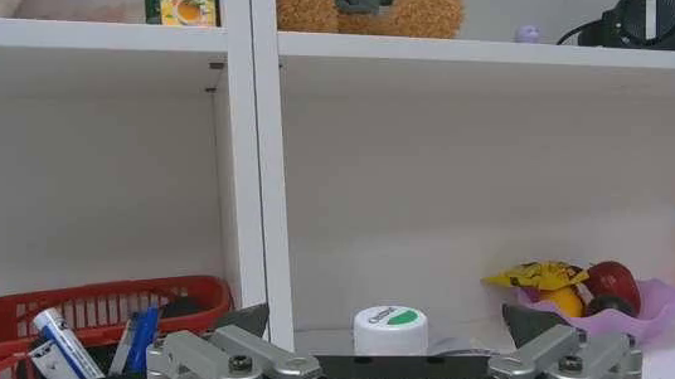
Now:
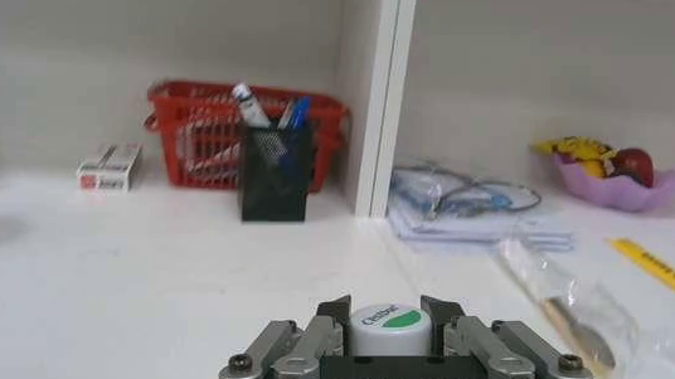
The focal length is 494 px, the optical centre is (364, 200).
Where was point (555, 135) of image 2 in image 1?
[511, 264]
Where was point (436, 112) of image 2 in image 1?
[361, 264]
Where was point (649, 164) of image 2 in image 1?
[629, 279]
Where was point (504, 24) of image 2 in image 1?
[420, 147]
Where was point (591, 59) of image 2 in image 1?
[528, 168]
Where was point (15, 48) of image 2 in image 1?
out of view
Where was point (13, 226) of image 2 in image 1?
out of view
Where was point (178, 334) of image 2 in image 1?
out of view
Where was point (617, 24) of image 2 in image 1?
[546, 125]
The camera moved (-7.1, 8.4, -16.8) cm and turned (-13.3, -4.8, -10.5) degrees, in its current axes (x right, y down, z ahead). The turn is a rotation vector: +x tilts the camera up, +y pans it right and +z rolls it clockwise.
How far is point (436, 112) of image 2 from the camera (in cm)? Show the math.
Match in image 1: (361, 264)
Lens distortion: small
With the camera's turn undone = (361, 264) rotated by (13.3, 4.8, 10.5) degrees = (401, 152)
Shift in y = 152 - 112 = 40 px
Pixels from centre = 152 - 200 = -48 px
Depth = (focal length × move down - pixels from centre × move ahead) / shift = (494 × 8.4 - (-48) × (-16.8)) / 40 = (4149.6 - 806.4) / 40 = 3343.2 / 40 = 83.6 cm
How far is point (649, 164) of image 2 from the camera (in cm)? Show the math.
Match in image 1: (629, 279)
Lens distortion: small
With the camera's turn undone = (629, 279) rotated by (13.3, 4.8, 10.5) degrees = (669, 217)
Shift in y = 217 - 164 = 53 px
Pixels from centre = 217 - 200 = 17 px
Depth = (focal length × move down - pixels from centre × move ahead) / shift = (494 × 8.4 - 17 × (-16.8)) / 53 = (4149.6 - (-285.6)) / 53 = 4435.2 / 53 = 83.7 cm
